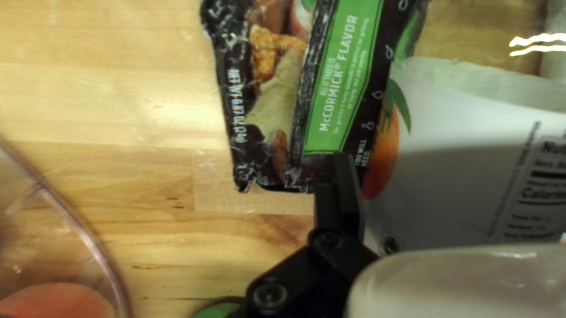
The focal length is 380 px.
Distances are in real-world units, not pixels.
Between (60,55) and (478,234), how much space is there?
0.17 m

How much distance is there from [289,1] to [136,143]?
9.5 cm

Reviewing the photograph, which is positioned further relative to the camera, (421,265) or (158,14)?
(158,14)

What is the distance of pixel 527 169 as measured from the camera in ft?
0.32

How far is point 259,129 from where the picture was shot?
0.16 metres

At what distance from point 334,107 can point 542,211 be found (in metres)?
0.08

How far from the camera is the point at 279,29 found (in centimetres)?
14.7

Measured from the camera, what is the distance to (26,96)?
175 mm

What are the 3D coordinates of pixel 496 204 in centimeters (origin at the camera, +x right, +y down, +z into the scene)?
(6.0, 1.3, 10.2)

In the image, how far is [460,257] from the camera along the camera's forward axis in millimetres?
74

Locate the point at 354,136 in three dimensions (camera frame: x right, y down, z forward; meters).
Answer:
(0.031, -0.010, 0.165)

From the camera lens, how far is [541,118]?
9.2 cm

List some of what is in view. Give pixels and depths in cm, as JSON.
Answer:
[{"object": "bottle", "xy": [444, 135], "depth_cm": 10.5}, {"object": "dark packet", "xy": [283, 82], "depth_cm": 15.5}]

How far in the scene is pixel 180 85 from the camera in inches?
6.69

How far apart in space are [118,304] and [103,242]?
4.2 centimetres

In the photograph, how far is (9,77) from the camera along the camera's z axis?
6.77 inches

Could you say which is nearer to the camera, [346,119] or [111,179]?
[346,119]

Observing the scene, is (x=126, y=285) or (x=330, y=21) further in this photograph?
(x=126, y=285)
